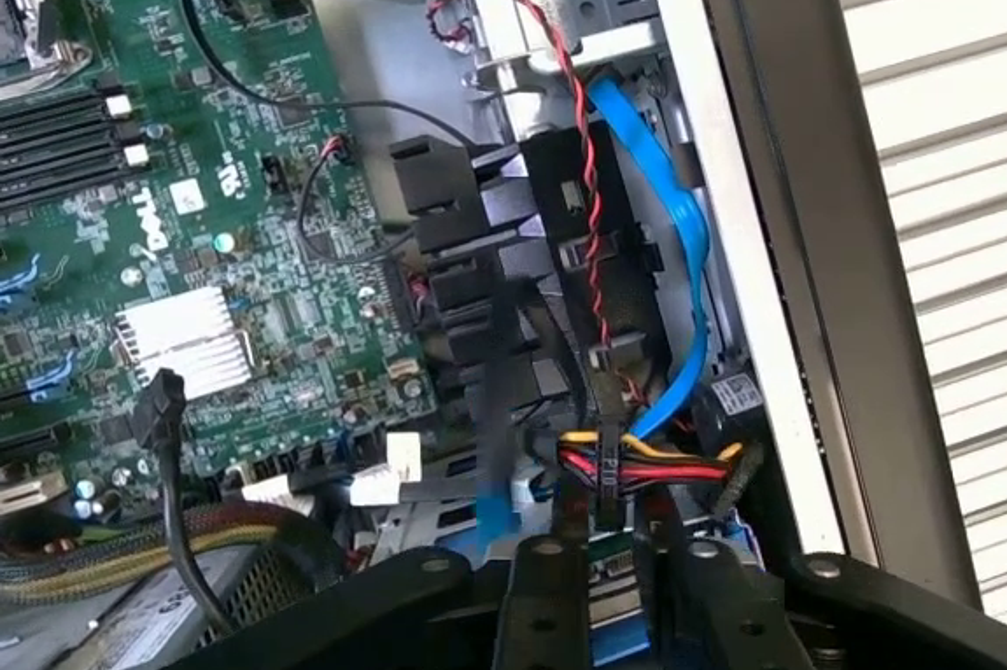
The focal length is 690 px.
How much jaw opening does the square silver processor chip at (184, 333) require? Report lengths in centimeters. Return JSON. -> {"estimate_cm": 4.6}
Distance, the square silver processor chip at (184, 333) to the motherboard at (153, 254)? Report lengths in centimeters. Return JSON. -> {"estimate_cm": 3.8}
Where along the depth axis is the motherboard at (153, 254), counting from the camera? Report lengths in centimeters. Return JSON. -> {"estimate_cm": 29.8}
